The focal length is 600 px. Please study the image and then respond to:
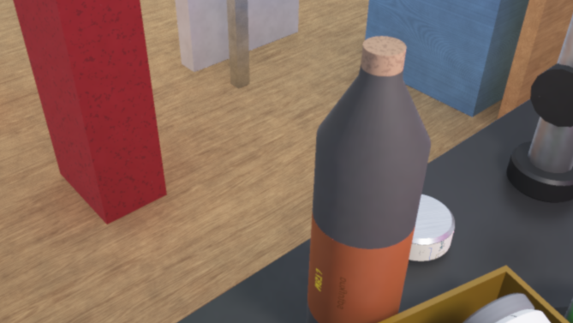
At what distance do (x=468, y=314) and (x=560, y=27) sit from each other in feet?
5.423

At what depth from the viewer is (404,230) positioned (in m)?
0.483

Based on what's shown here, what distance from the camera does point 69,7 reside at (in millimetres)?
1300

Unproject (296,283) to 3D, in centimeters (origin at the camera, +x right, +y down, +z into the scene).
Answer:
(1.1, 13.2, 65.7)

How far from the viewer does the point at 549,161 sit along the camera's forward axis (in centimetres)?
75.4

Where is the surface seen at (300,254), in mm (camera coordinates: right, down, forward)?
(16, 107, 691)

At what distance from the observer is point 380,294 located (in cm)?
52.0

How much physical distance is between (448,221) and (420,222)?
0.106 feet

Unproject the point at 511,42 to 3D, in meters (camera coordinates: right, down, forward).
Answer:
(0.761, -0.402, 2.061)

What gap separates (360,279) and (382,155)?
0.125 metres

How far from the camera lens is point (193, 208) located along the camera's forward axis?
1736mm

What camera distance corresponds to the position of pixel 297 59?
96.96 inches

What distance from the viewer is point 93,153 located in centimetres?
152.7

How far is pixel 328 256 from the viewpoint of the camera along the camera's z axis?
1.659 feet

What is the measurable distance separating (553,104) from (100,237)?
1268 mm

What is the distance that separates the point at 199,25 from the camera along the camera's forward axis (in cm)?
227.2
